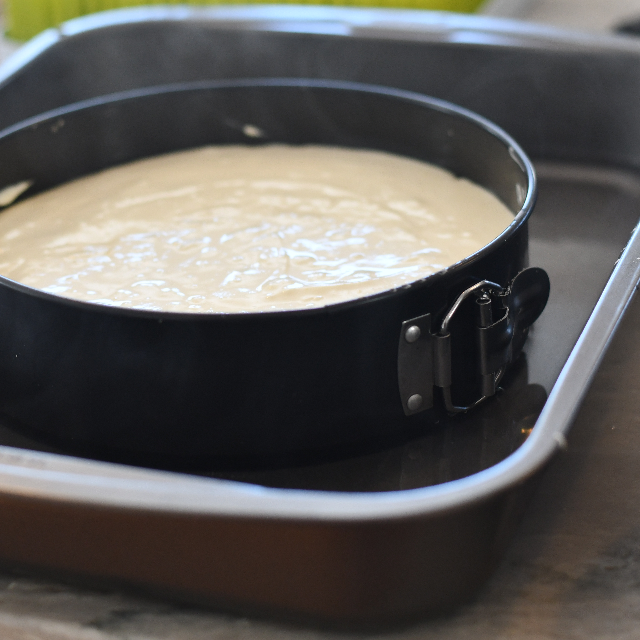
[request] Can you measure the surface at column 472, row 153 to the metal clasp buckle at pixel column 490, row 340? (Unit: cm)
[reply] ~18.6 cm
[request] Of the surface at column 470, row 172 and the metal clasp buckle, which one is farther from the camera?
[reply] the surface at column 470, row 172
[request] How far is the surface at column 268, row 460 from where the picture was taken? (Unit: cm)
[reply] ~56.1 cm
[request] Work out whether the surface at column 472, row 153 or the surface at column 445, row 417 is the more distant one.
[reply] the surface at column 472, row 153
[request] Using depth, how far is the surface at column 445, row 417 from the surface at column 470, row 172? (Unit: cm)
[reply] ~18.1 cm
